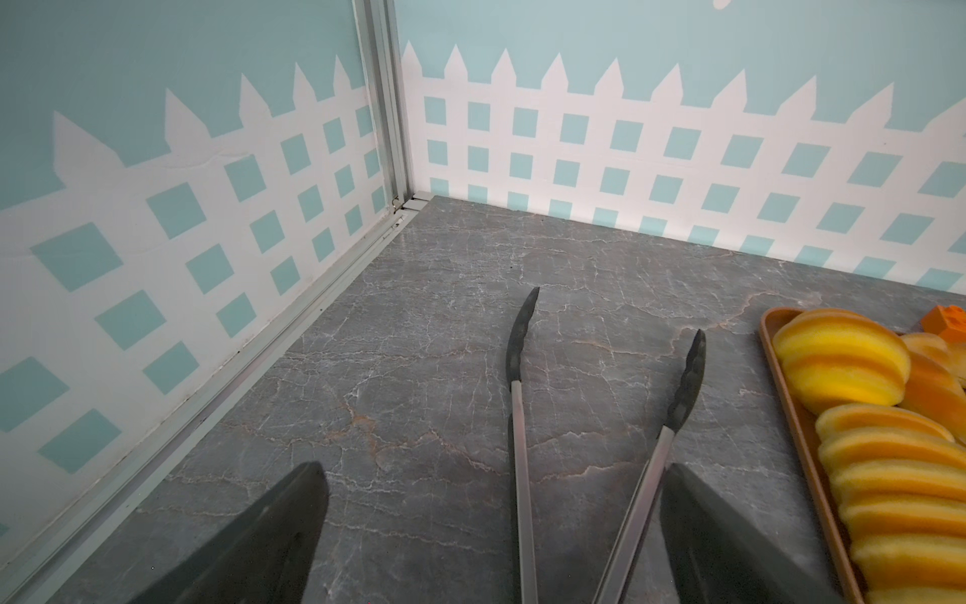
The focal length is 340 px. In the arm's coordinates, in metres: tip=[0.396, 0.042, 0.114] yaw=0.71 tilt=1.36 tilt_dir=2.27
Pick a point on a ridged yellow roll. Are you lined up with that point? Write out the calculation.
Ridged yellow roll: pixel (853, 416)
Where the gripper would land if it went straight down: (477, 592)
Offset right in the picture: about 0.210 m
Offset up in the picture: about 0.063 m
Picture right, in the arm's axes = (cos(yaw), sin(yaw)) = (cos(0.71), sin(0.71)) = (0.758, 0.652)
Picture up, in the arm's axes = (-sin(yaw), cos(yaw)) = (-0.652, 0.758)
Move = offset right * picture right + offset up * picture up = 0.210 * (0.758, 0.652) + 0.063 * (-0.652, 0.758) = (0.118, 0.185) m
Goal = tip + move = (0.396, 0.042) + (0.118, 0.185) = (0.514, 0.227) m
Length of the move = sqrt(0.118^2 + 0.185^2) = 0.219 m
Lined up (within 0.02 m)? 0.219 >= 0.02, so no
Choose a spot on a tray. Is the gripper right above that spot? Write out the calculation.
Tray: pixel (800, 418)
Where the gripper would land if it went straight down: (477, 592)
Offset right in the picture: about 0.214 m
Offset up in the picture: about 0.082 m
Picture right, in the arm's axes = (cos(yaw), sin(yaw)) = (cos(0.71), sin(0.71)) = (0.758, 0.652)
Picture up, in the arm's axes = (-sin(yaw), cos(yaw)) = (-0.652, 0.758)
Move = offset right * picture right + offset up * picture up = 0.214 * (0.758, 0.652) + 0.082 * (-0.652, 0.758) = (0.109, 0.202) m
Goal = tip + move = (0.396, 0.042) + (0.109, 0.202) = (0.505, 0.244) m
Length of the move = sqrt(0.109^2 + 0.202^2) = 0.230 m
Lined up (within 0.02 m)? 0.230 >= 0.02, so no
